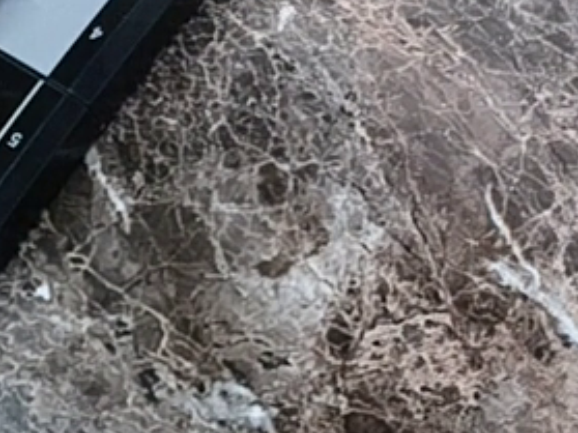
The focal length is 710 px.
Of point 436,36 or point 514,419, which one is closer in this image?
point 514,419

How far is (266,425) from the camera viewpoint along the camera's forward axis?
0.521 feet

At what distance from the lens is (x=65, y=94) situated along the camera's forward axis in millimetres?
164

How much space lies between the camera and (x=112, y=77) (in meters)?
0.167

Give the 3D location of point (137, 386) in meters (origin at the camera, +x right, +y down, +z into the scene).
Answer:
(-0.035, 0.040, 0.161)

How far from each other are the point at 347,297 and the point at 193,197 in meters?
0.044

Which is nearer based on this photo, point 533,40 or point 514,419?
point 514,419

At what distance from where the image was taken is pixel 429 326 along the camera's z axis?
165 millimetres

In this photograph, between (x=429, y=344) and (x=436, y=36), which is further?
(x=436, y=36)

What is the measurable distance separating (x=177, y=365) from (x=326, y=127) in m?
0.069

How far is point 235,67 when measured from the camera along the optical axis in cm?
18.3

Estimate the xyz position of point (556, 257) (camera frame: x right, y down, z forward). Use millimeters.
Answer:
(67, 9, 169)

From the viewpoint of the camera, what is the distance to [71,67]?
166 mm

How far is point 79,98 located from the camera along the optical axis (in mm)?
164

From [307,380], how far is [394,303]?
27 millimetres

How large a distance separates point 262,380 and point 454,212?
0.062 m

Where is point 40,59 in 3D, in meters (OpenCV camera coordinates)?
(-0.060, -0.040, 0.167)

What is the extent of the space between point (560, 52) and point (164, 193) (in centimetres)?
11.3

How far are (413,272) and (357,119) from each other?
0.041 metres

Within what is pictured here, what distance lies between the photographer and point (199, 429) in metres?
0.158

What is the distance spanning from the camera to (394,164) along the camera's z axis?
175 millimetres
